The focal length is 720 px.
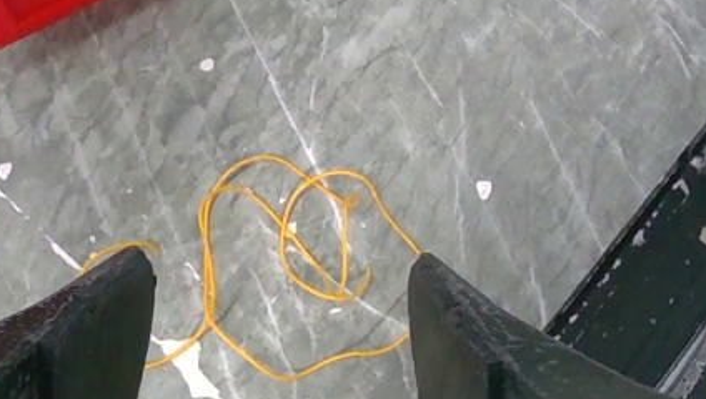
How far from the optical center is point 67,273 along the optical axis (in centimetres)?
33.7

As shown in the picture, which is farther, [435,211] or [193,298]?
[435,211]

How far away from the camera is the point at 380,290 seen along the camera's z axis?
37.0cm

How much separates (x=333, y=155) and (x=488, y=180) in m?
0.085

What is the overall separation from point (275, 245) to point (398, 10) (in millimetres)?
145

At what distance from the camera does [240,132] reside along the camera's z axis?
1.197 ft

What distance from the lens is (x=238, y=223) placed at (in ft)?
1.177

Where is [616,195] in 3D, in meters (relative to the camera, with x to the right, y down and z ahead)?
(0.145, -0.003, 0.406)

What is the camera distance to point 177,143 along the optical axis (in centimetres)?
35.7

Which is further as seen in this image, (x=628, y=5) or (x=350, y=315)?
(x=628, y=5)

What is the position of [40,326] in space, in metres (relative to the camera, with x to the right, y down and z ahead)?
(-0.043, 0.017, 0.097)

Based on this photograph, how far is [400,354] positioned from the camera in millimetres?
368

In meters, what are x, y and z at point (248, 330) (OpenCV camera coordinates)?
(-0.052, 0.064, 0.353)

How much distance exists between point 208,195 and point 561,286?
0.193 m

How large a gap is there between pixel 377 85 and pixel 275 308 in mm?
129

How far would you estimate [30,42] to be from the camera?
0.347 metres

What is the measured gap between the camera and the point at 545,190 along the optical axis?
15.65 inches

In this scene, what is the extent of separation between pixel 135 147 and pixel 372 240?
12.9cm

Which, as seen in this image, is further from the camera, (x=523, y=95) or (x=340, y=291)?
(x=523, y=95)

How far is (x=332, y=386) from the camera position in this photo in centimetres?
35.9

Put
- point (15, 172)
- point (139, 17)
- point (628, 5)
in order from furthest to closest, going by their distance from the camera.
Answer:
point (628, 5) → point (139, 17) → point (15, 172)

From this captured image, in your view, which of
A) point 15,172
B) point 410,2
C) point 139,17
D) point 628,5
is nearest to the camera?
point 15,172

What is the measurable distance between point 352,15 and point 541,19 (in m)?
0.110
